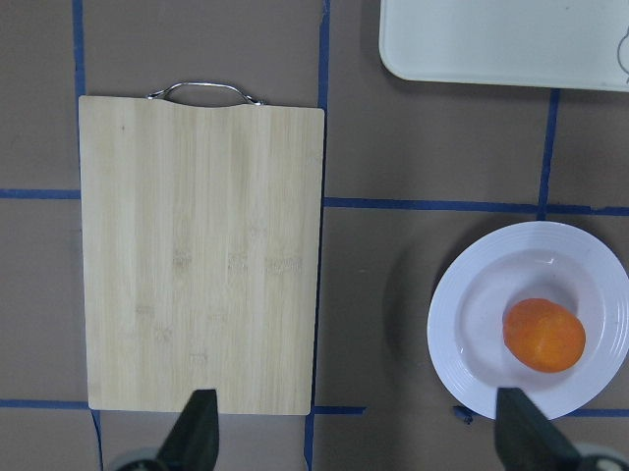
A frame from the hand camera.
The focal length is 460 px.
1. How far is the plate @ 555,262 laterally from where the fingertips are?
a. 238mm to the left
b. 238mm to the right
b
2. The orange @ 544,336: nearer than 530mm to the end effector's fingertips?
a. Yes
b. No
a
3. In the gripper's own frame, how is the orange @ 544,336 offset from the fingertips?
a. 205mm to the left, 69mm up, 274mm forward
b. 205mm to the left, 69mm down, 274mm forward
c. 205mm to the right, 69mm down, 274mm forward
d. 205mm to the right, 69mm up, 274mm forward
c
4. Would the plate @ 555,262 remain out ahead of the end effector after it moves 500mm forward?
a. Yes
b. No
b
